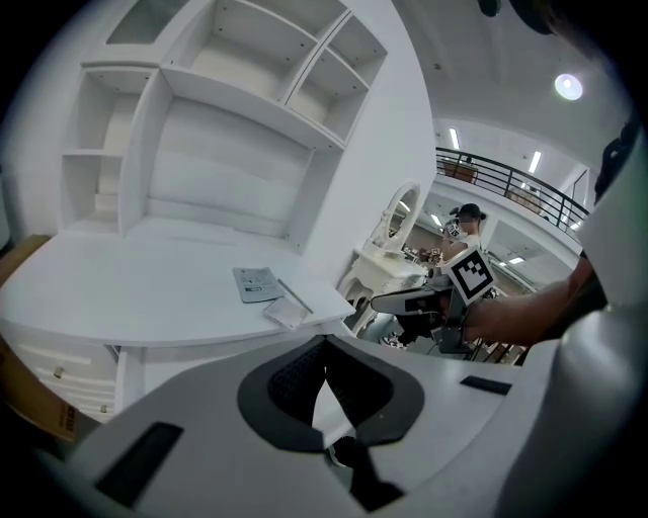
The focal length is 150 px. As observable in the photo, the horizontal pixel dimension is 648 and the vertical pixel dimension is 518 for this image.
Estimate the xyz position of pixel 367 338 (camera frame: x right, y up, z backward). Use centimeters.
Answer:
(45.1, -80.5, -143.9)

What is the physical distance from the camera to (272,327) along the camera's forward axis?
29.5cm

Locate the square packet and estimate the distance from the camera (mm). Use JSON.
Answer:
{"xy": [285, 313], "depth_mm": 332}

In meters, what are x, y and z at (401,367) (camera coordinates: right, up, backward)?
(0.036, -0.049, -0.057)

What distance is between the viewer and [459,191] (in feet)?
8.994

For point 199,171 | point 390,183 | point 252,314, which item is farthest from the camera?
point 390,183

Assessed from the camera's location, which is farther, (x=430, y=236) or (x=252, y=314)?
(x=430, y=236)

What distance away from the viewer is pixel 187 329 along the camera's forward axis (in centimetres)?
20.1

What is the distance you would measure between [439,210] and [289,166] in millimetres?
5516

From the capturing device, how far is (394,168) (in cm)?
111.7

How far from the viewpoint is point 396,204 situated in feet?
4.330

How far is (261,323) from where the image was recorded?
29.2 cm

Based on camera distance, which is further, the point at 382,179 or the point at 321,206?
the point at 382,179

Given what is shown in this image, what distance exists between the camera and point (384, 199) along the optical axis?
1.250 metres

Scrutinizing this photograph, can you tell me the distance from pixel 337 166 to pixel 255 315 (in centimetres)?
61.7

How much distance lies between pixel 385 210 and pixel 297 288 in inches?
48.25

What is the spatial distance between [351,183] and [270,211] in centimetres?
58.0

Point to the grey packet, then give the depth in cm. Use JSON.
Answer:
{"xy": [256, 283], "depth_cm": 39.4}

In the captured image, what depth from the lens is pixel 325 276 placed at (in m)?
1.316
